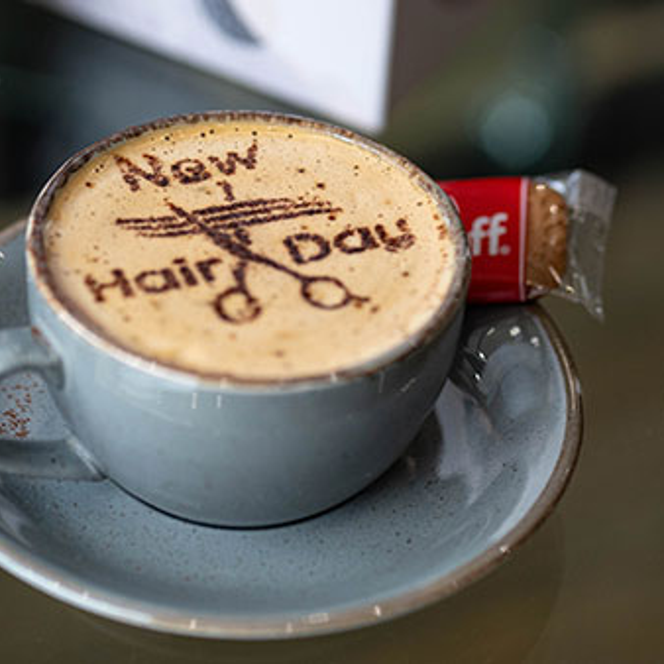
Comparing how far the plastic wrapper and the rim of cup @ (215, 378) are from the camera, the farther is the plastic wrapper.
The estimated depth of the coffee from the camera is 43.3 cm.
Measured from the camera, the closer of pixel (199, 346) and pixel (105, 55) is pixel (199, 346).
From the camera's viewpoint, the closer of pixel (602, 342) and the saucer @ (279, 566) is the saucer @ (279, 566).
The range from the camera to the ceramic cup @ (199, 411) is 40.0 cm.
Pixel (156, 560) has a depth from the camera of 43.0 cm.
